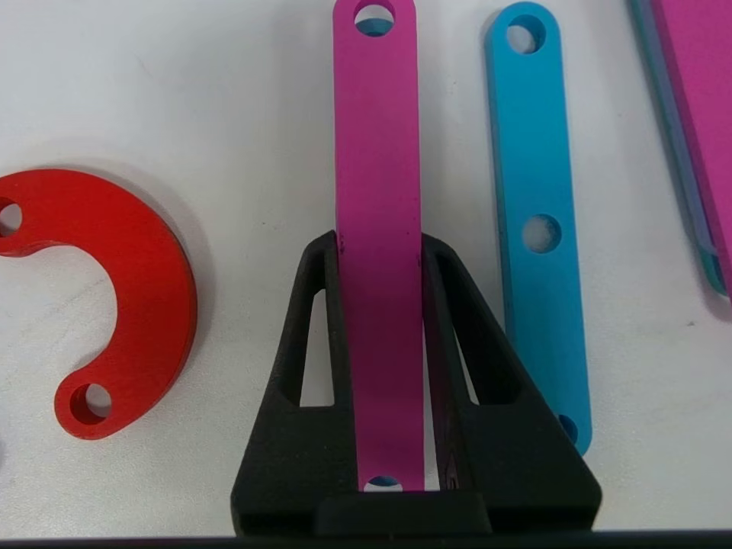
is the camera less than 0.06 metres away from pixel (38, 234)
no
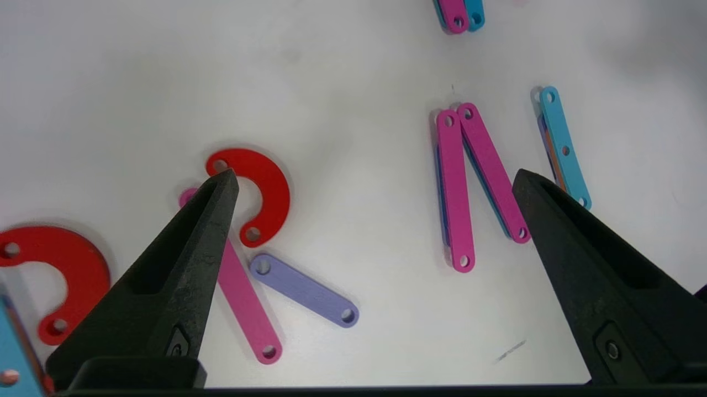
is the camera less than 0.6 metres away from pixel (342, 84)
yes
